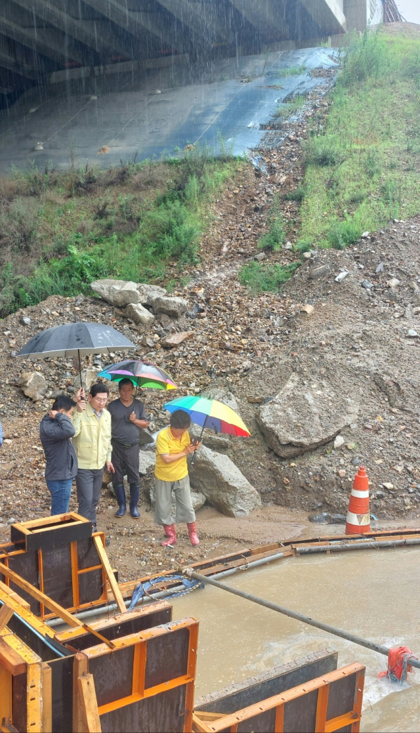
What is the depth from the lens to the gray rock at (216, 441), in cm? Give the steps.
Opposite edges: (201, 439), (230, 443)
Actual size parallel to the image plane ≈ 38.5 cm
Size in the image = sqrt((230 - 201)^2 + (443 - 439)^2) = 29 px
Focal length ≈ 570 px
Distance from the camera = focal length * actual size / size in the image = 570 * 38.5 / 29 = 756.7 cm
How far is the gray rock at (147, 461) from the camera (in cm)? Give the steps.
Opposite edges: (145, 450), (145, 475)
Actual size parallel to the image plane ≈ 30.0 cm
Size in the image = 475 - 450 = 25 px
Distance from the camera = focal length * actual size / size in the image = 570 * 30.0 / 25 = 684.0 cm
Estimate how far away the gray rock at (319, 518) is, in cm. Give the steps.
Opposite edges: (308, 517), (331, 517)
Actual size parallel to the image plane ≈ 26.9 cm
Size in the image = 331 - 308 = 23 px
Distance from the camera = focal length * actual size / size in the image = 570 * 26.9 / 23 = 666.7 cm
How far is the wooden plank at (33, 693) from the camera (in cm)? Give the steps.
Opposite edges: (34, 662), (34, 732)
Actual size parallel to the image plane ≈ 29.1 cm
Size in the image = 732 - 662 = 70 px
Distance from the camera = focal length * actual size / size in the image = 570 * 29.1 / 70 = 237.0 cm
